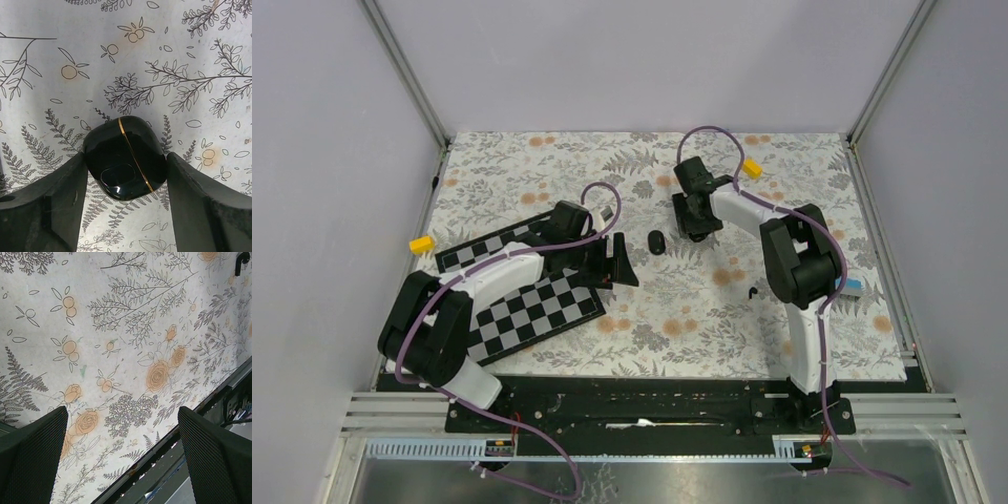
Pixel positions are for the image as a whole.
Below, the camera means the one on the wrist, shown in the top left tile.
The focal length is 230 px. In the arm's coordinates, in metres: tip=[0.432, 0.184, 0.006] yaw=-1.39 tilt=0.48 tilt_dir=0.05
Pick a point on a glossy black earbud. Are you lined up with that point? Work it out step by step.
Glossy black earbud: pixel (113, 142)
Going straight down, the gripper lands at: (126, 156)
Offset right in the image ≈ -0.008 m
Offset up in the image ≈ 0.019 m
Image right, in the arm's axes = (cos(yaw), sin(yaw)) = (cos(-1.39), sin(-1.39)) = (0.180, -0.984)
Image up, in the arm's axes = (-sin(yaw), cos(yaw)) = (0.984, 0.180)
Move = offset right × image right + offset up × image up = -0.008 × (0.180, -0.984) + 0.019 × (0.984, 0.180) = (0.017, 0.011) m
Target = tip + move = (0.432, 0.184) + (0.017, 0.011) = (0.449, 0.195) m
Distance to move = √(0.017² + 0.011²) = 0.02025 m
Lined up (within 0.02 m)? 0.02025 ≥ 0.02, so no
